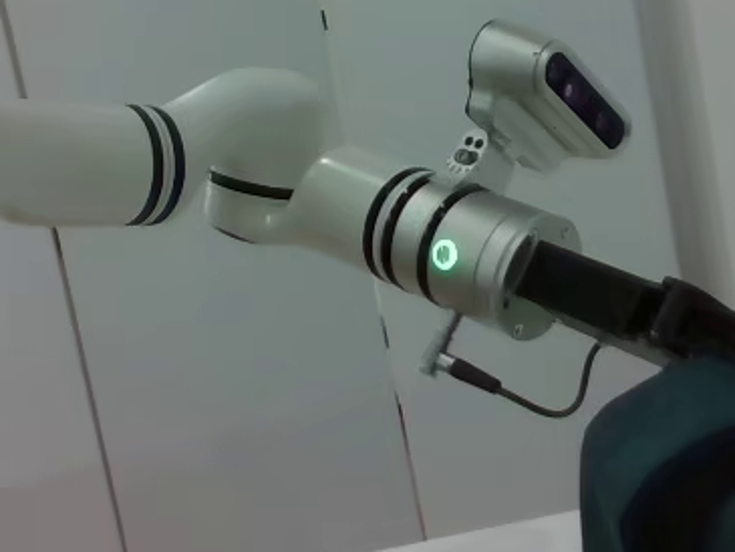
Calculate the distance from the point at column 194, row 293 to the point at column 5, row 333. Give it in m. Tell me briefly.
About 0.21 metres, straight-line.
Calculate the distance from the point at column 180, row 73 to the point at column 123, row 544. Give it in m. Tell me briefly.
About 0.55 metres, straight-line.
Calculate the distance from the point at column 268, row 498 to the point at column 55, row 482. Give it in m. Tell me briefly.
About 0.24 metres, straight-line.
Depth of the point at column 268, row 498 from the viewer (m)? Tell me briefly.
1.43 metres.
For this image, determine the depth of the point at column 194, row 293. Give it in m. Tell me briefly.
About 1.39 metres from the camera.
